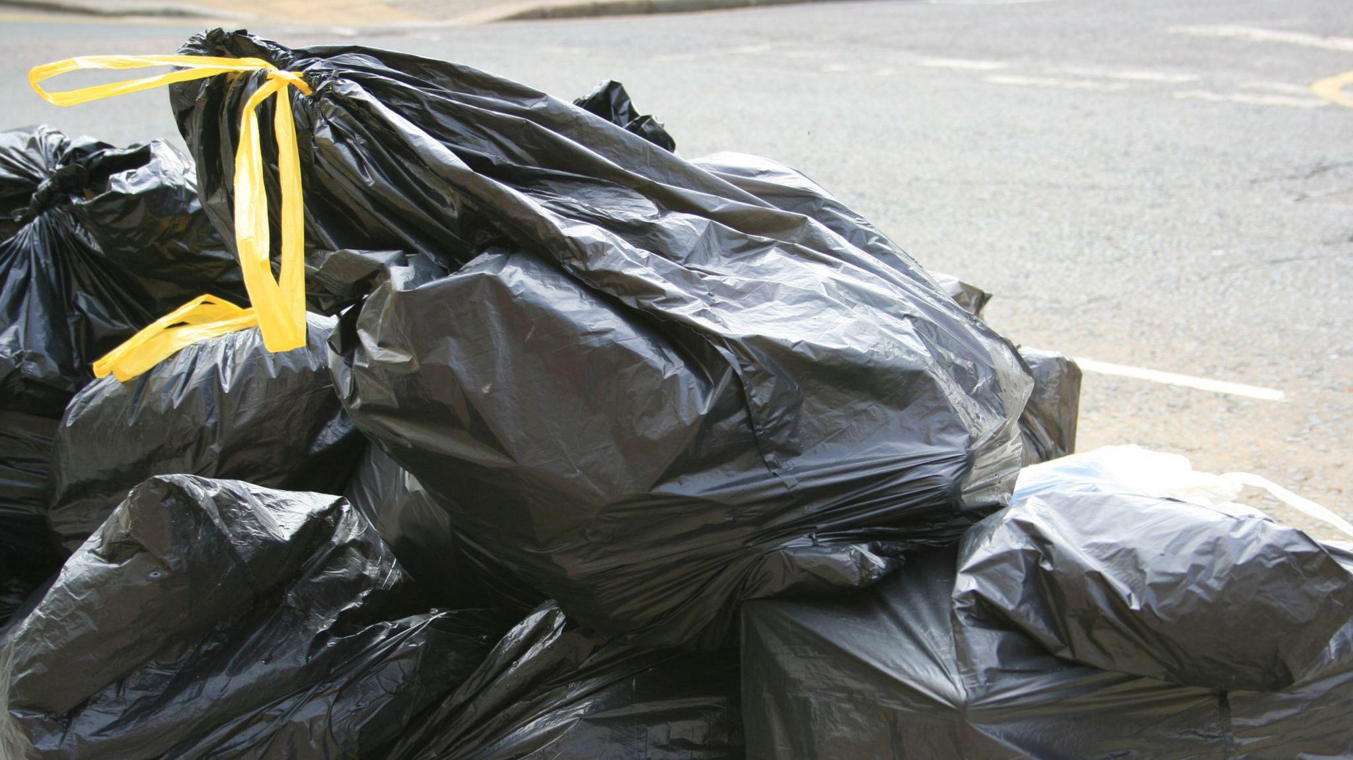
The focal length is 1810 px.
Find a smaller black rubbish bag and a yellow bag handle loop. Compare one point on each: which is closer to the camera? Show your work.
Smaller black rubbish bag: at (205, 426), depth ≈ 177.1 cm
Yellow bag handle loop: at (250, 212), depth ≈ 154.3 cm
Depths: 154.3 < 177.1
Answer: yellow bag handle loop
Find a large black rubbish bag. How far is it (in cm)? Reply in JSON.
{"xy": [625, 348], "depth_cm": 142.6}
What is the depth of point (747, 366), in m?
1.433
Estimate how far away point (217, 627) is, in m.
1.559
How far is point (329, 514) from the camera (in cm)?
165.2
